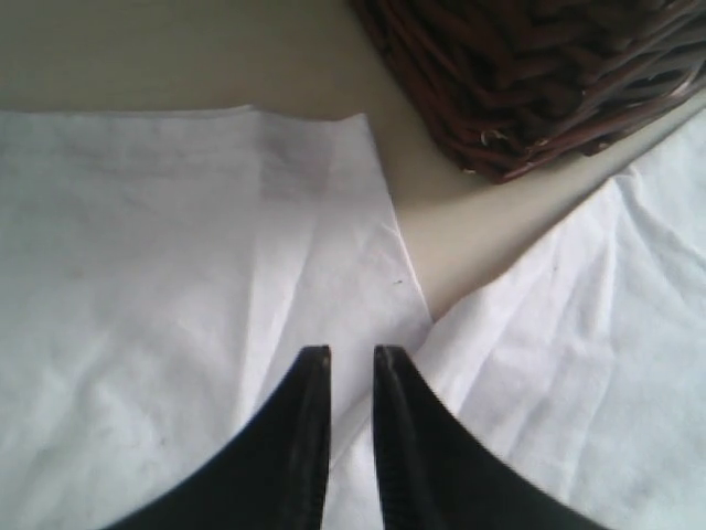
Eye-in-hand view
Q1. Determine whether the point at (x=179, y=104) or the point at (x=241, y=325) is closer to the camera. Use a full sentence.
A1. Between the point at (x=179, y=104) and the point at (x=241, y=325), the lens is nearest to the point at (x=241, y=325).

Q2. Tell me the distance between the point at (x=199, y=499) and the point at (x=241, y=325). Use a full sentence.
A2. The distance separating the point at (x=199, y=499) and the point at (x=241, y=325) is roughly 12.0 cm.

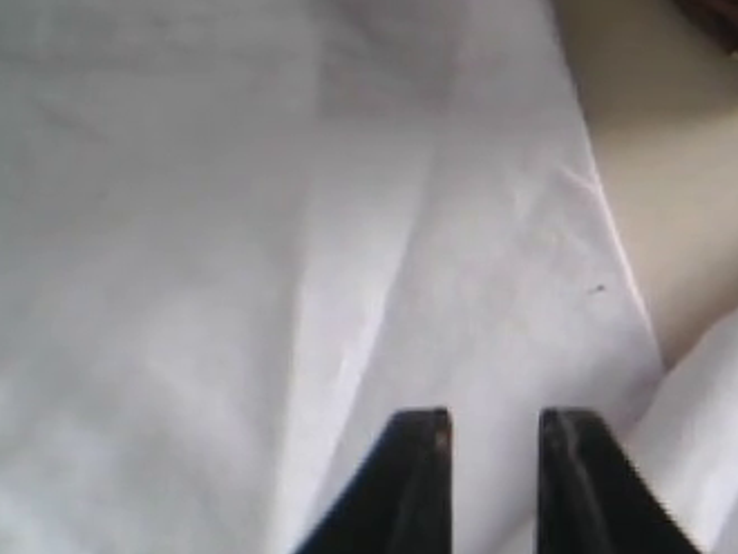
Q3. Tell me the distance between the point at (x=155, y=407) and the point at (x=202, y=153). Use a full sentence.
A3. The distance separating the point at (x=155, y=407) and the point at (x=202, y=153) is roughly 4.5 cm.

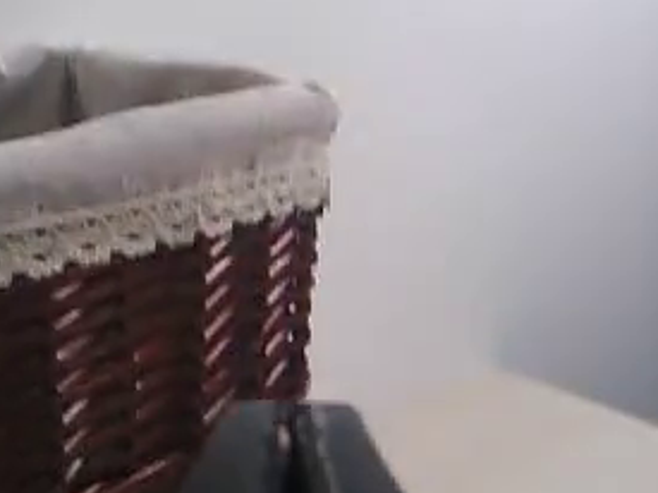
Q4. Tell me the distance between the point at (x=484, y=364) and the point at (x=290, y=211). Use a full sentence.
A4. The distance separating the point at (x=484, y=364) and the point at (x=290, y=211) is roughly 60.4 cm.

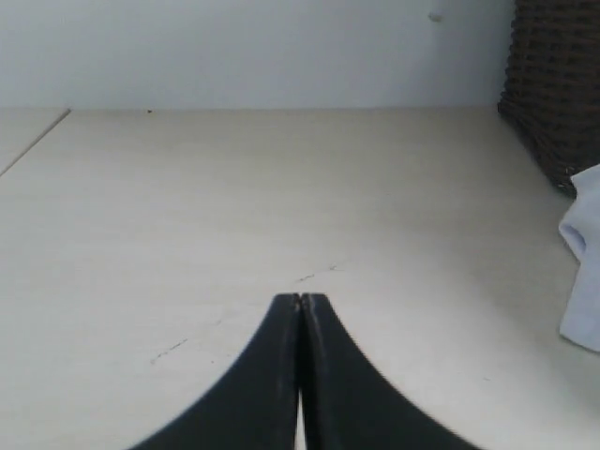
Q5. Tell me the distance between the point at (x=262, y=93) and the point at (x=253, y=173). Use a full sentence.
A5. The distance separating the point at (x=262, y=93) and the point at (x=253, y=173) is roughly 19.3 cm.

